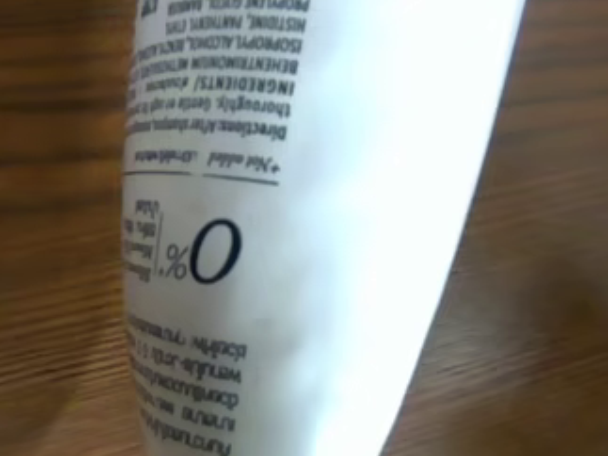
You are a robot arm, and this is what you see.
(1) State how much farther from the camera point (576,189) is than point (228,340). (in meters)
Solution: 0.135
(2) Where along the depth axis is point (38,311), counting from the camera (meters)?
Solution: 0.136
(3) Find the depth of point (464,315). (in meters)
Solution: 0.177
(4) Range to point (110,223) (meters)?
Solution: 0.142
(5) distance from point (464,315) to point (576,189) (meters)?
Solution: 0.054
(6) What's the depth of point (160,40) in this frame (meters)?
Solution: 0.065
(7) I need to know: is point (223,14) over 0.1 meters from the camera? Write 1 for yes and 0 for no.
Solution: 0
